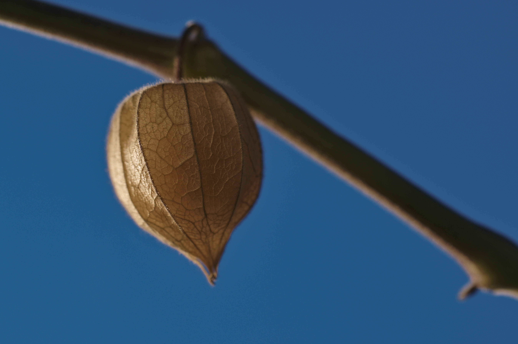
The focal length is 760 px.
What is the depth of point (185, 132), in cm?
13.6
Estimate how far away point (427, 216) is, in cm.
14.4
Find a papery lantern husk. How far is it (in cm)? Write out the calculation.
Position in the image: (186, 164)
Edge pixels: (169, 84), (211, 282)
Span in the image = sqrt((211 - 169)^2 + (282 - 84)^2) = 202 px
Actual span: about 3.7 cm
Distance = focal length * actual span / span in the image = 760 * 3.7 / 202 = 13.9 cm
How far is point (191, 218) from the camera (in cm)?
13.8
